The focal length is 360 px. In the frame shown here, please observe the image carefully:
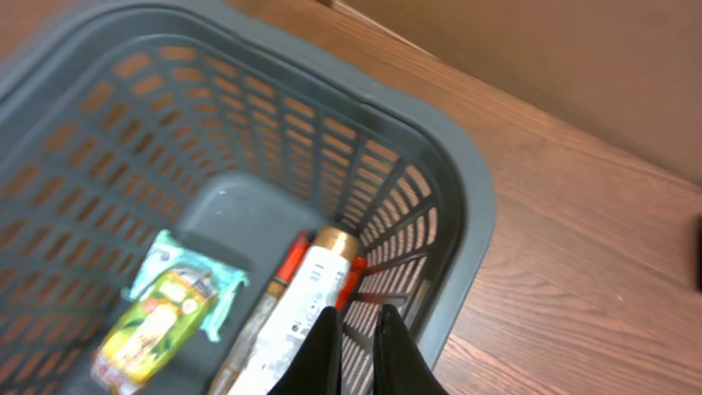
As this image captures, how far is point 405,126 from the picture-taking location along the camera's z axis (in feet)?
0.734

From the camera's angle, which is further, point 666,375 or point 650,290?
point 650,290

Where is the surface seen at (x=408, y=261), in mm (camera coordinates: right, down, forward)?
(44, 49, 280)

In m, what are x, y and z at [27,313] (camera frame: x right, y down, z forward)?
(-0.270, 0.096, 0.294)

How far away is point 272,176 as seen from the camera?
42.8cm

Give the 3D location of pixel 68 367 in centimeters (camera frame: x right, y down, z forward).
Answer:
(-29.4, 17.5, 36.6)

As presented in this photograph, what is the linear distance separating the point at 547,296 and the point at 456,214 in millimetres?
358

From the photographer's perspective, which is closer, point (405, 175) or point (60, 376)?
point (405, 175)

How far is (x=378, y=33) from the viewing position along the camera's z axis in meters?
0.590

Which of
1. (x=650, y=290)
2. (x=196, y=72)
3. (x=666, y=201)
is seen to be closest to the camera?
(x=196, y=72)

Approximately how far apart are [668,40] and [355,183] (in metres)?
0.413

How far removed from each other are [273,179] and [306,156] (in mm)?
116

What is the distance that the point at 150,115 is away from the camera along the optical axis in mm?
314

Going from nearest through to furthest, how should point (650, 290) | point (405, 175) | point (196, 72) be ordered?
1. point (405, 175)
2. point (196, 72)
3. point (650, 290)

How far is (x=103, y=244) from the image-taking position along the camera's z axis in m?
0.337

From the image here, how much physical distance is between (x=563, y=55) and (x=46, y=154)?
0.592m

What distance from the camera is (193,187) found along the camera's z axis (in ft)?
1.397

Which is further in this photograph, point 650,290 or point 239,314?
point 650,290

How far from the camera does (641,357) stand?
464 mm

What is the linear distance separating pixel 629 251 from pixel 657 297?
6.9cm

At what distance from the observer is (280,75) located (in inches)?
9.54

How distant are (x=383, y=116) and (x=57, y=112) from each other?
0.717 feet

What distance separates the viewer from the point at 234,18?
0.231 metres
